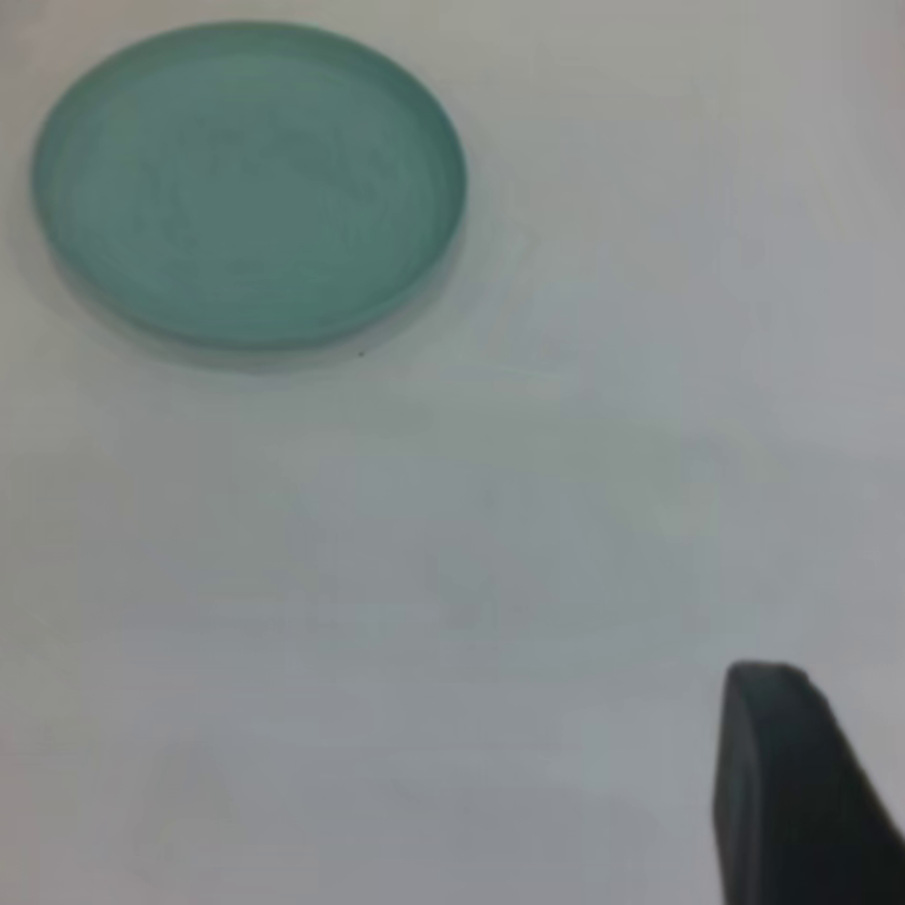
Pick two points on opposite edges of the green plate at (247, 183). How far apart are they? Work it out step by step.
Physical span ≈ 20.5 cm
Edge pixels: (34, 184), (464, 184)
Span in the image = 464 - 34 = 430 px
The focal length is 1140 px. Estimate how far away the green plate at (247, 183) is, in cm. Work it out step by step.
Distance = focal length * physical span / span in the image = 1140 * 20.5 / 430 = 54.3 cm
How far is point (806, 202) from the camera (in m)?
0.60
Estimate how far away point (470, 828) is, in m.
0.42
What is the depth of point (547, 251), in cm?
56.6
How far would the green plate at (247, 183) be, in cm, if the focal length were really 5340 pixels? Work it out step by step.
Distance = focal length * physical span / span in the image = 5340 * 20.5 / 430 = 254.6 cm
